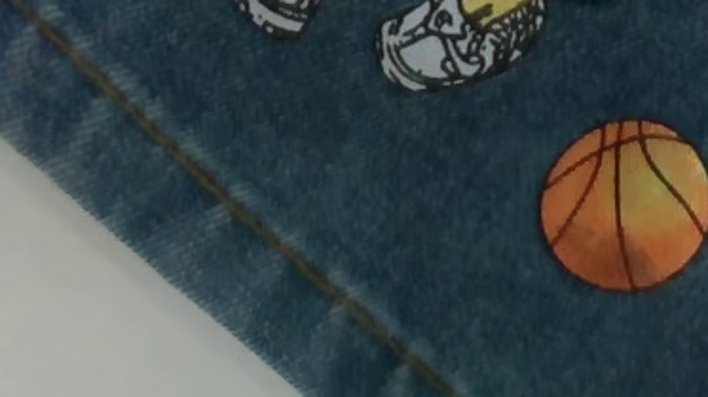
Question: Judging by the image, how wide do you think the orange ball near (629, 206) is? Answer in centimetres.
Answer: 2.8cm

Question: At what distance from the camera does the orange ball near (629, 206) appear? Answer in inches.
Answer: 7.5in

